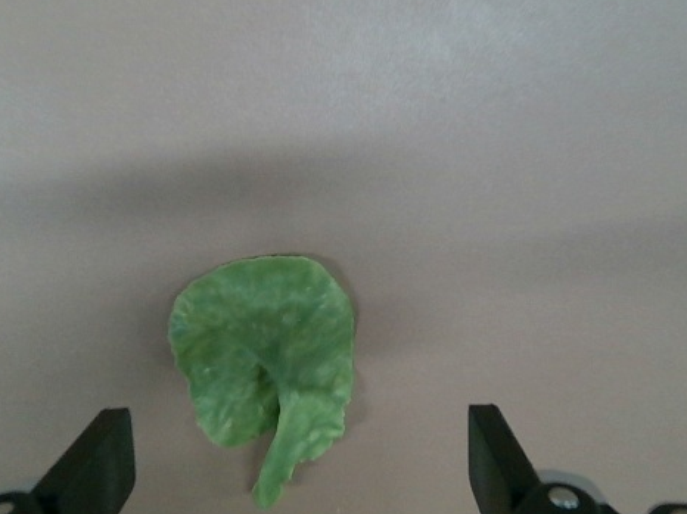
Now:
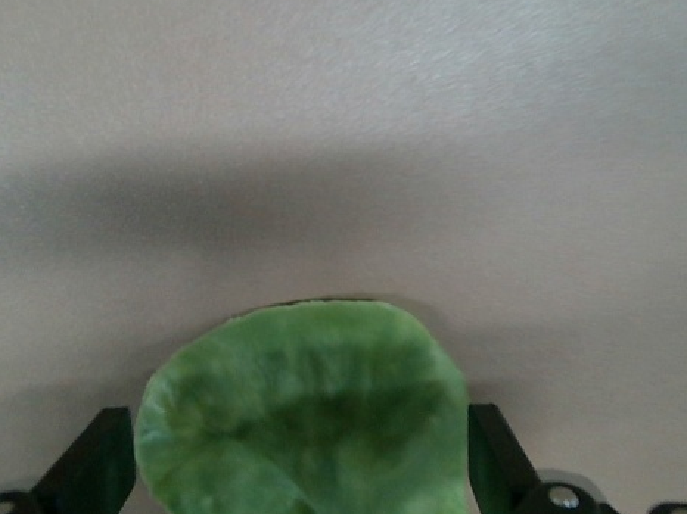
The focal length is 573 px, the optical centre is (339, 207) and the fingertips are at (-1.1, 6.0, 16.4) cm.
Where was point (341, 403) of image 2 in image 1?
[282, 312]
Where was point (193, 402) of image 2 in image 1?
[201, 310]
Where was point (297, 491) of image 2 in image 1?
[257, 358]
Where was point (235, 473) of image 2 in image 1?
[223, 351]
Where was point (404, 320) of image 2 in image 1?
[315, 267]
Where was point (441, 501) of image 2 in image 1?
[338, 369]
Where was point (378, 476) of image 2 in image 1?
[301, 350]
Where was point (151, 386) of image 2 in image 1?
[177, 301]
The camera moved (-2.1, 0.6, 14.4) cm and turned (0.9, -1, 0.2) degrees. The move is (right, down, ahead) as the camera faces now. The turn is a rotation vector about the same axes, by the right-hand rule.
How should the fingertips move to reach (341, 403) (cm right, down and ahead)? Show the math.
Same point in image 1: (282, 312)
Lens distortion: small
Corrected for the turn = (282, 312) rotated by (-0.9, 1, -0.2) degrees = (292, 321)
Disparity in y = 321 - 403 = -82 px
Pixels from centre = 321 - 207 = 114 px
Depth = (focal length * move down - pixels from centre * move ahead) / disparity = (573 * 0.6 - 114 * 14.4) / (-82) = (343.8 - 1641.6) / (-82) = -1297.8 / (-82) = 15.8 cm
Right of the camera = (x - centre x) * depth / focal length = (341 - 339) * 15.8 / 573 = 0.1 cm
Down from the camera = (y - centre y) * depth / focal length = (403 - 207) * 15.8 / 573 = 5.4 cm
From the fingertips = (right, down, depth) - fingertips = (0.1, 5.4, 15.8) - (-1.1, 6.0, 16.4) = (1.2, -0.6, -0.6) cm
Would closing now pinch that exact spot? yes
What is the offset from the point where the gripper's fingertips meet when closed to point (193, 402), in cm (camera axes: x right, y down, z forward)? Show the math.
Same point in image 1: (201, 310)
Lens distortion: small
Corrected for the turn = (201, 310) rotated by (-0.9, 1, -0.2) degrees = (212, 319)
Disparity in y = 319 - 402 = -83 px
Pixels from centre = 319 - 207 = 112 px
Depth = (focal length * move down - pixels from centre * move ahead) / disparity = (573 * 0.6 - 112 * 14.4) / (-83) = (343.8 - 1612.8) / (-83) = -1269 / (-83) = 15.3 cm
Right of the camera = (x - centre x) * depth / focal length = (193 - 339) * 15.3 / 573 = -3.9 cm
Down from the camera = (y - centre y) * depth / focal length = (402 - 207) * 15.3 / 573 = 5.2 cm
From the fingertips = (right, down, depth) - fingertips = (-3.9, 5.2, 15.3) - (-1.1, 6.0, 16.4) = (-2.8, -0.8, -1.1) cm
Would closing now pinch that exact spot? maybe
